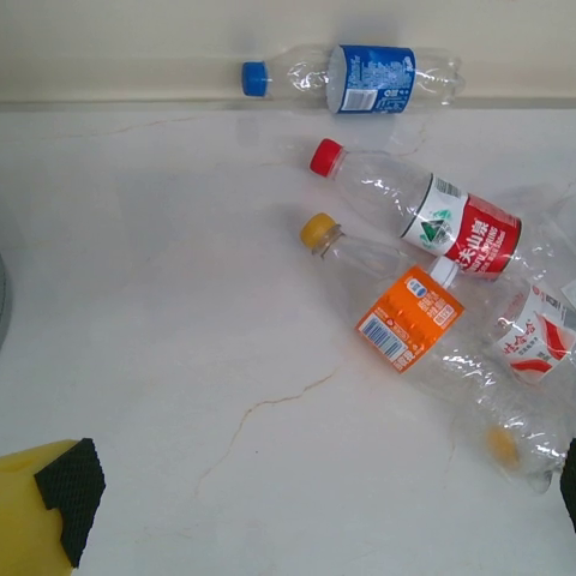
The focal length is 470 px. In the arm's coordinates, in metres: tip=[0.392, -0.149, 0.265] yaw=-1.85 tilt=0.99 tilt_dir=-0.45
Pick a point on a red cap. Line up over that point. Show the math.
Red cap: at (322, 165)
Where the gripper would land: (232, 528)
Error right in the picture ≈ 0.049 m
Error up in the picture ≈ 0.286 m
Picture right, in the arm's axes = (cos(yaw), sin(yaw)) = (cos(-1.85), sin(-1.85)) = (-0.276, -0.961)
Picture up, in the arm's axes = (-sin(yaw), cos(yaw)) = (0.961, -0.276)
Move = error right × picture right + error up × picture up = 0.049 × (-0.276, -0.961) + 0.286 × (0.961, -0.276) = (0.261, -0.126) m
Goal = tip + move = (0.392, -0.149) + (0.261, -0.126) = (0.653, -0.275) m
Distance to move = √(0.261² + (-0.126)²) = 0.290 m
Already lined up (within 0.02 m)? 0.290 ≥ 0.02, so no
